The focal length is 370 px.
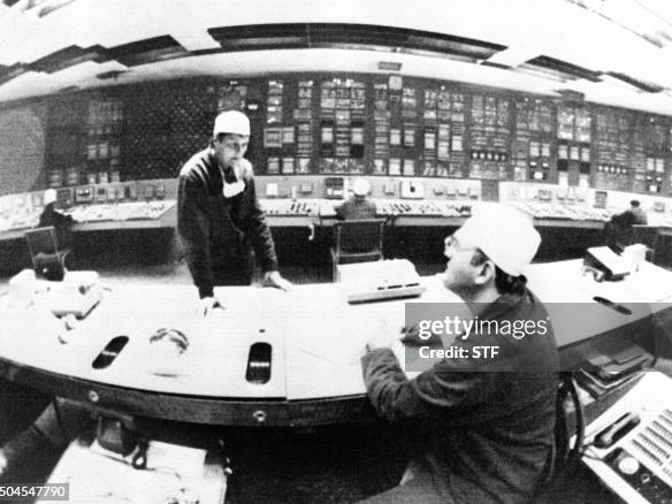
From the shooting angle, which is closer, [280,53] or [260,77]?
[280,53]

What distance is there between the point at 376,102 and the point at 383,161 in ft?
1.60

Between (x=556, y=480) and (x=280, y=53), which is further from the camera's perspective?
(x=280, y=53)

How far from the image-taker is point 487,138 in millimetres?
2466

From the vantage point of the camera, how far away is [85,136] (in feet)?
11.2

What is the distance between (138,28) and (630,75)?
2609mm

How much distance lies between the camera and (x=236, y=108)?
10.7 ft

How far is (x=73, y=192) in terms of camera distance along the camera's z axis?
144 inches

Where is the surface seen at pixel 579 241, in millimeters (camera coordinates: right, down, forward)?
(1958, -88, 2933)

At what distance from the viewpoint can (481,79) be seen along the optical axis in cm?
254

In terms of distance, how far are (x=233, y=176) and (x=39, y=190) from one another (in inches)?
119

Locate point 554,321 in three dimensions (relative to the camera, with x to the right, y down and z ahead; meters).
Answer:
(0.81, 0.26, 1.36)

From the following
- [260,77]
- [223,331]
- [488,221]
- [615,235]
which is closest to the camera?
[488,221]

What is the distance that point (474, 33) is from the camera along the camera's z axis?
1.92m

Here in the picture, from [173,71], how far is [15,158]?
143 centimetres

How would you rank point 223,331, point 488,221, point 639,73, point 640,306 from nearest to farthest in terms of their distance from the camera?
point 488,221 < point 223,331 < point 640,306 < point 639,73

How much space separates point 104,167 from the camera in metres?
3.50

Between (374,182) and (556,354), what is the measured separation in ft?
8.72

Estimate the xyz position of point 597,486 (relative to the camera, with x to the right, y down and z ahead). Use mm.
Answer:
(929, 830, 1293)

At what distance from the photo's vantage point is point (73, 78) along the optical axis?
9.29ft

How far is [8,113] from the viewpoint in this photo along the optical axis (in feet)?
10.5

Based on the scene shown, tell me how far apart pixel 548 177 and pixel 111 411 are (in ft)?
8.34
